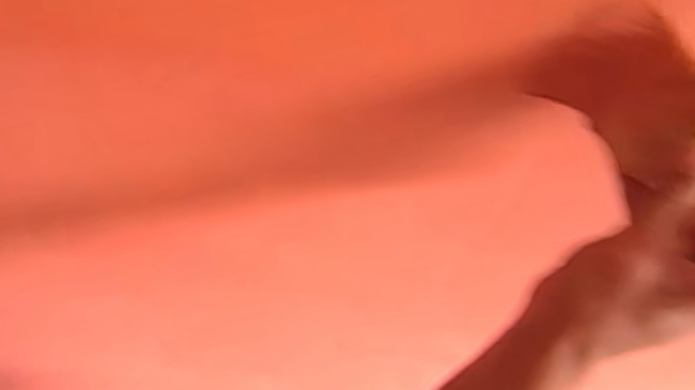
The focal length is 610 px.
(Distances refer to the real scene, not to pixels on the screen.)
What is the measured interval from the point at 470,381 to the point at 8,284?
19.88 inches

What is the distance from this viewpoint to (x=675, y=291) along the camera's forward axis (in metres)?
0.304

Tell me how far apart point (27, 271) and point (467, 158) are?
0.459 metres

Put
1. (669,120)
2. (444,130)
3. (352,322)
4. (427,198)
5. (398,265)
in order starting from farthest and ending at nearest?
(352,322), (398,265), (427,198), (444,130), (669,120)

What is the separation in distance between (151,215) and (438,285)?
261mm

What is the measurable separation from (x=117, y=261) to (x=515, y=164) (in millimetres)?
368

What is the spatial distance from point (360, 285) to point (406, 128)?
0.772ft

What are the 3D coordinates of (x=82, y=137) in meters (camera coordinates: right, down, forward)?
(-0.191, -0.041, 0.423)

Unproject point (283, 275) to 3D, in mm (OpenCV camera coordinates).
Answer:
(-60, 73, 572)

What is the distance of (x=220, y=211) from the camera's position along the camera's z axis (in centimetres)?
48.0

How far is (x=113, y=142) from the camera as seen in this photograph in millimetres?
423

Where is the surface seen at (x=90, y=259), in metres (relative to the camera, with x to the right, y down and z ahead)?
(-0.244, 0.061, 0.567)

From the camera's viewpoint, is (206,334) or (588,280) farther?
(206,334)

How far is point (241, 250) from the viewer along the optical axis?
21.27 inches

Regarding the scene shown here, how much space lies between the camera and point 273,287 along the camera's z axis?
595 millimetres

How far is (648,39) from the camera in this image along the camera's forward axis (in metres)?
0.311

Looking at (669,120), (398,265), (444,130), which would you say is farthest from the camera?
(398,265)

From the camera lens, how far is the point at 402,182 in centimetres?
43.0

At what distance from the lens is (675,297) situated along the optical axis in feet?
0.995

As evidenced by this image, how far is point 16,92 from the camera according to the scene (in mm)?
391

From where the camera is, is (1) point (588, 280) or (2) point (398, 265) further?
(2) point (398, 265)

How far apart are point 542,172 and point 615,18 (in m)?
0.124

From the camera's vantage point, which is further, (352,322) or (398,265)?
(352,322)
